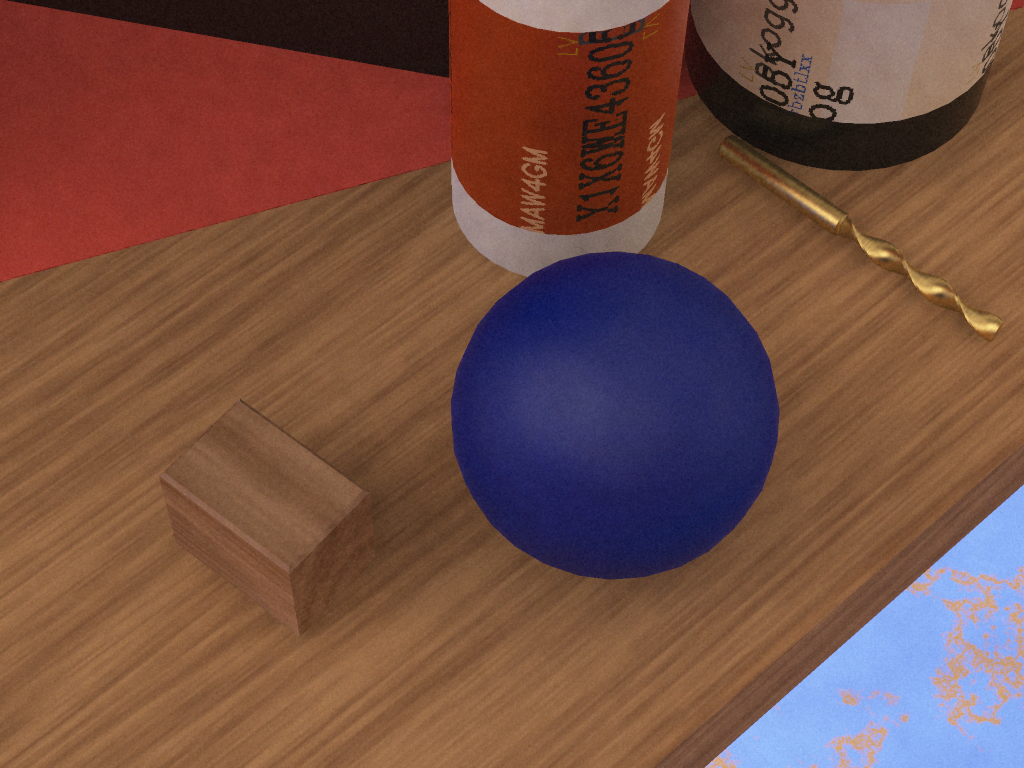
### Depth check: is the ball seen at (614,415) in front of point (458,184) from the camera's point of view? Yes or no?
Yes

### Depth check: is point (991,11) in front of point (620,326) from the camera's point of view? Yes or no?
No

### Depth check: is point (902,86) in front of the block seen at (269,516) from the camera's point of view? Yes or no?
No

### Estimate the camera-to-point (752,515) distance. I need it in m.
0.370

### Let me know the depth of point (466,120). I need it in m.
0.373

